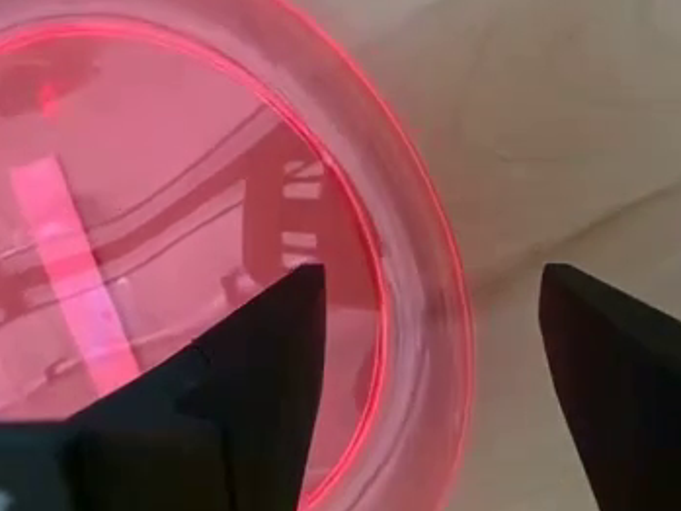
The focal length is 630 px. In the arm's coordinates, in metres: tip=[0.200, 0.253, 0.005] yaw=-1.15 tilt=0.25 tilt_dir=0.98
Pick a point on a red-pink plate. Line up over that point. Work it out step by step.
Red-pink plate: pixel (41, 207)
Going straight down, the gripper lands at: (437, 287)
Error right in the picture: about -0.083 m
Error up in the picture: about 0.014 m
Picture right, in the arm's axes = (cos(yaw), sin(yaw)) = (cos(-1.15), sin(-1.15)) = (0.408, -0.913)
Picture up, in the arm's axes = (-sin(yaw), cos(yaw)) = (0.913, 0.408)
Move = error right * picture right + error up * picture up = -0.083 * (0.408, -0.913) + 0.014 * (0.913, 0.408) = (-0.021, 0.081) m
New position = tip + move = (0.200, 0.253) + (-0.021, 0.081) = (0.179, 0.334) m
Distance to move = sqrt((-0.021)^2 + 0.081^2) = 0.084 m
Lined up before the move (within 0.02 m)? 0.084 >= 0.02, so no
